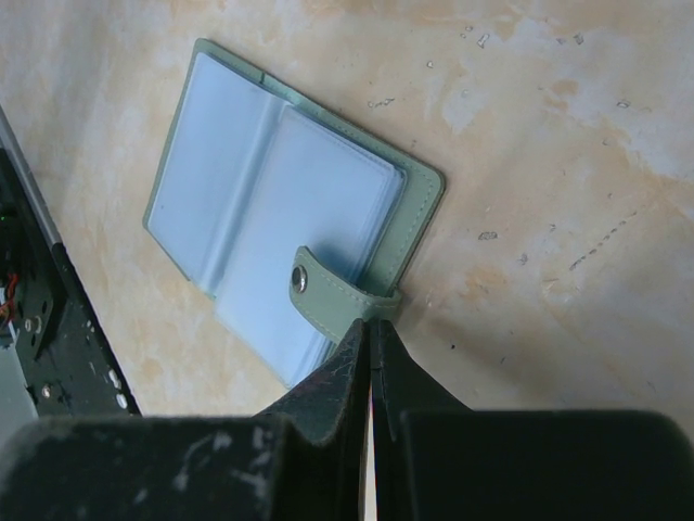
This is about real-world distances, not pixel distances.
What's the as-the-crow-flies distance from the spot at (x=663, y=24) to the spot at (x=164, y=313)?
Answer: About 9.9 inches
Next, the distance between the spot at (x=118, y=307) and the spot at (x=155, y=297).
Answer: About 1.9 inches
If I'm looking through this camera, how far away is the spot at (x=663, y=24)?
Answer: About 4.2 inches
